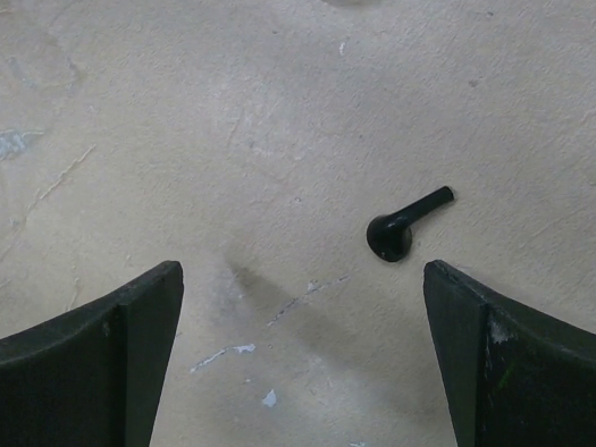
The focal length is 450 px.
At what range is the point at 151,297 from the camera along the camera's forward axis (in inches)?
4.75

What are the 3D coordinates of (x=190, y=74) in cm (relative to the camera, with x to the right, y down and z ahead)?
(-4.1, -5.7, 17.1)

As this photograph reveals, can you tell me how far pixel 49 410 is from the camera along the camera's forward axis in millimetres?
74

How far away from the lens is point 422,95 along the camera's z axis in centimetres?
15.1

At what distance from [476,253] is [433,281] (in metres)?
0.023

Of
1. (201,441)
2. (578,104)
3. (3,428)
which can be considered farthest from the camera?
(201,441)

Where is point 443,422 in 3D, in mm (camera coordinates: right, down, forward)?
(52, 71, 157)

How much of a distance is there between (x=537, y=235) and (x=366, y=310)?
0.063 metres

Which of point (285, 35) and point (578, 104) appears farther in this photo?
point (285, 35)

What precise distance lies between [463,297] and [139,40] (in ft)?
0.501

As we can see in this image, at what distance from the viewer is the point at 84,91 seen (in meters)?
0.183

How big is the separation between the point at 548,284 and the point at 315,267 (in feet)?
0.261

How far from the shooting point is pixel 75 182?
188 mm

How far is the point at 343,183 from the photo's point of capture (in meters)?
0.160

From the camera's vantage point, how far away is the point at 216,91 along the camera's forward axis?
0.169 metres

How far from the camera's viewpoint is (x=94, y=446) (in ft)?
0.292

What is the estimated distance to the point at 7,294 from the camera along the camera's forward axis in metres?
0.201

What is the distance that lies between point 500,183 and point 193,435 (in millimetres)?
153

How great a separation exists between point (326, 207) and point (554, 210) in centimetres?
7.6

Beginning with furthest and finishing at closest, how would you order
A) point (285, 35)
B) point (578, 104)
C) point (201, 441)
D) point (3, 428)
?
1. point (201, 441)
2. point (285, 35)
3. point (578, 104)
4. point (3, 428)

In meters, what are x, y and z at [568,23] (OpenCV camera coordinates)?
(0.086, -0.064, 0.138)

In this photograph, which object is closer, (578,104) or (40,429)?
(40,429)

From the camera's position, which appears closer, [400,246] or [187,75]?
[400,246]
